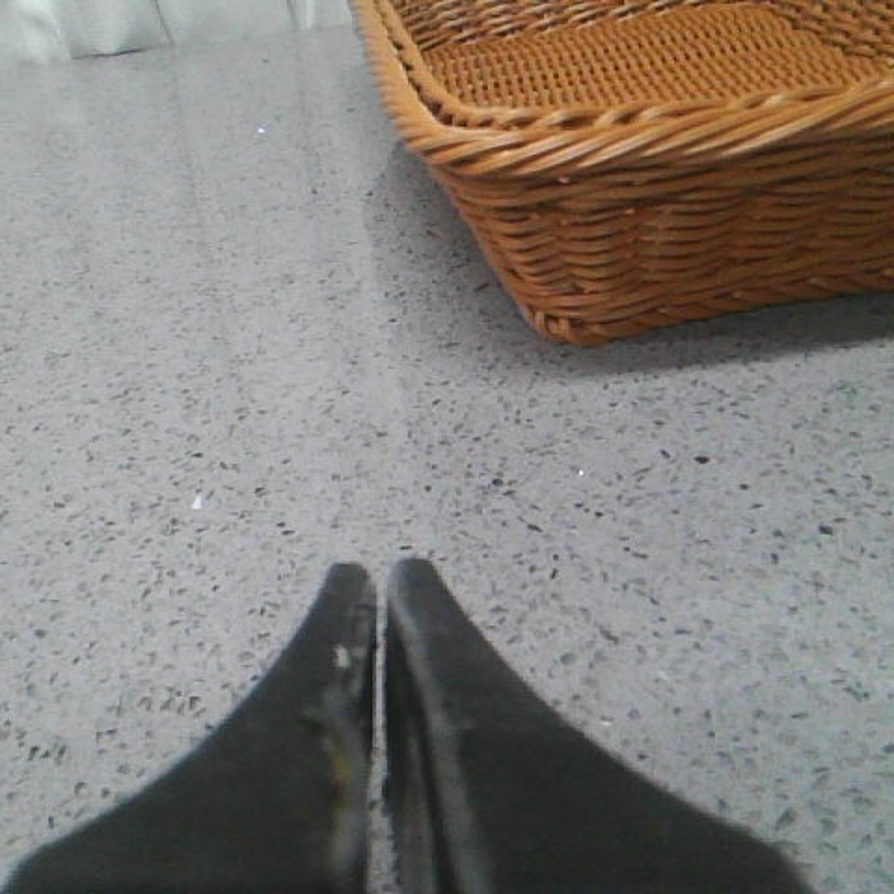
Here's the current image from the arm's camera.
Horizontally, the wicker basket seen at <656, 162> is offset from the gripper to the right.
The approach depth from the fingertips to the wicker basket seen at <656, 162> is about 0.095 meters.
